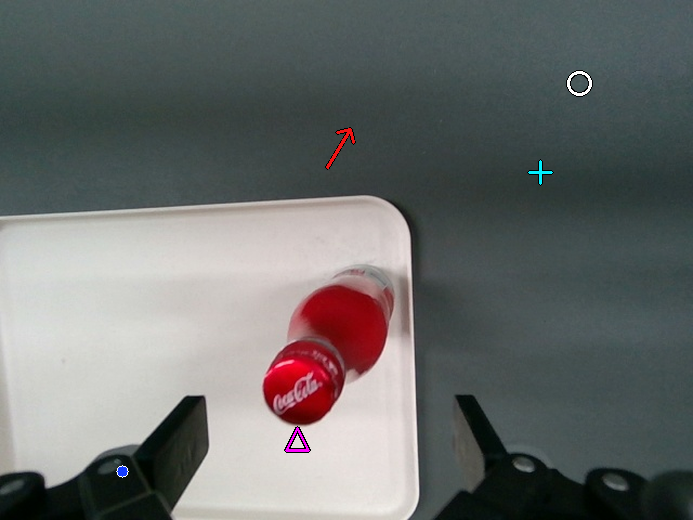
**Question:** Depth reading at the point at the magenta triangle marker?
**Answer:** 0.345 meters

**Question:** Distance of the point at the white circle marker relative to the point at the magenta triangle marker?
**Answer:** 0.348 meters

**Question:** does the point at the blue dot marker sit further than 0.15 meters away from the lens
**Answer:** no

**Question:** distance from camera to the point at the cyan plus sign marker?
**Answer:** 0.305 meters

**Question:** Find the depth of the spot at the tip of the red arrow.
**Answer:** 0.317 meters

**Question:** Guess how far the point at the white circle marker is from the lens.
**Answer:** 0.296 meters

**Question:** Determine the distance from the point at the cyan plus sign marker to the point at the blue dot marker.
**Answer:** 0.306 meters

